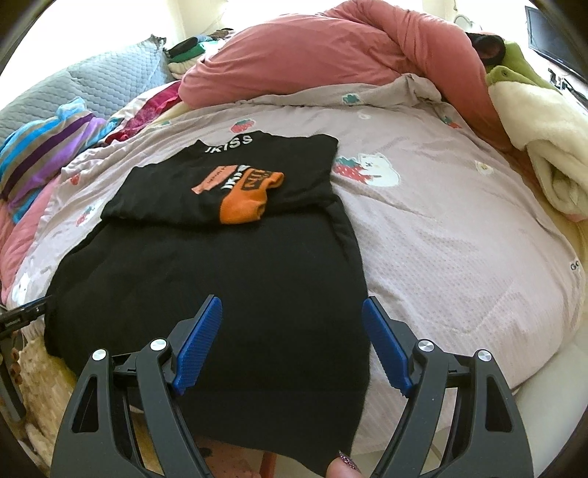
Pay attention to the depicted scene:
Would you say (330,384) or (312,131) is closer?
(330,384)

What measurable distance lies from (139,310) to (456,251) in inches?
12.60

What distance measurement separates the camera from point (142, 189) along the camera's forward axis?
300mm

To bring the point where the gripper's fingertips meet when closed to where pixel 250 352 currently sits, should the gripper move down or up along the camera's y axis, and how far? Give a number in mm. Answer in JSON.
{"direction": "down", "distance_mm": 45}

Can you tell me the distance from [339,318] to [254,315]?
65 mm

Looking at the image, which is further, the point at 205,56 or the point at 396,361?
the point at 205,56

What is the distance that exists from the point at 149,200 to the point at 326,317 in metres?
0.29

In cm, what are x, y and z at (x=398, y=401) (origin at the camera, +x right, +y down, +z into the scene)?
(7.5, 11.2, 11.6)

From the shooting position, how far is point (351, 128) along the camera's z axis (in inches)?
15.10

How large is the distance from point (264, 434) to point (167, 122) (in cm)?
77.7

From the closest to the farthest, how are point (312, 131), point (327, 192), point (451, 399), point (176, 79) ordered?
point (451, 399) < point (327, 192) < point (312, 131) < point (176, 79)

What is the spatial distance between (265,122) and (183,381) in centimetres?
50.8

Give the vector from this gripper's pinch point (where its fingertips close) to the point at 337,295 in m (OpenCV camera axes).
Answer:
(0.034, 0.005, 0.038)

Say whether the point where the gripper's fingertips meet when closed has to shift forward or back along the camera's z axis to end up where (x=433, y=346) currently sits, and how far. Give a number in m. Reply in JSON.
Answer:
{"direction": "back", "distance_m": 0.063}

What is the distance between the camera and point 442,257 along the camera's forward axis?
0.18 metres

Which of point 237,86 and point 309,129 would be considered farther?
point 237,86

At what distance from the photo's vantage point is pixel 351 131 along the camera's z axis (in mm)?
371

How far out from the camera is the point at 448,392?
0.11 m

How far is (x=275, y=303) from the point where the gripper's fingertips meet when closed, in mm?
48

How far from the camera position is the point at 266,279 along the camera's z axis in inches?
7.48

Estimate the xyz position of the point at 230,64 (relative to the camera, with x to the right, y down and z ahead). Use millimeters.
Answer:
(-171, -489, 464)

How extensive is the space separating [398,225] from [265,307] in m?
0.15

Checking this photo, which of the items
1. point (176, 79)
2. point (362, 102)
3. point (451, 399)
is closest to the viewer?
point (451, 399)

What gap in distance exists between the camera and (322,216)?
234 millimetres

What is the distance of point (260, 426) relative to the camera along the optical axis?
0.12 meters

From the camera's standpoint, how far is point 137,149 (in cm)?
48.1

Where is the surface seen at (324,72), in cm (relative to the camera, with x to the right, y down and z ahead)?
(7.8, -41.0, 43.3)
